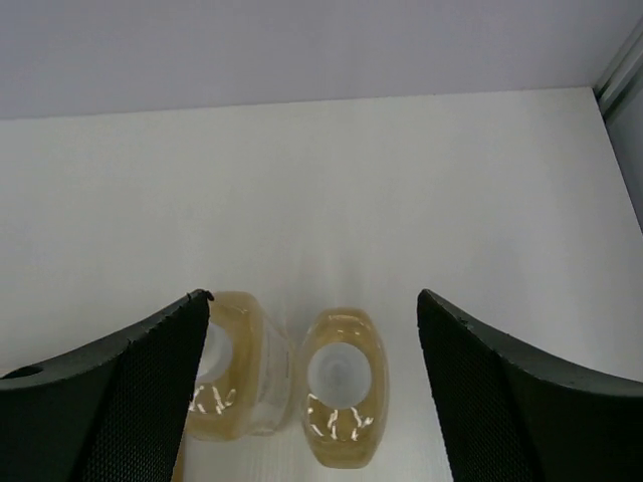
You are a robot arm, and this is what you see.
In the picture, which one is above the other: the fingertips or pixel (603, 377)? The fingertips appear above pixel (603, 377) in the picture.
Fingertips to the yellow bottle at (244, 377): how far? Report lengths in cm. roughly 9.8 cm
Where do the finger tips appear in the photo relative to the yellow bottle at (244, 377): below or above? The finger tips appear above the yellow bottle at (244, 377) in the photo.
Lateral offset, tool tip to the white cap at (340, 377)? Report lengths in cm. Probably 1.2 cm to the right.
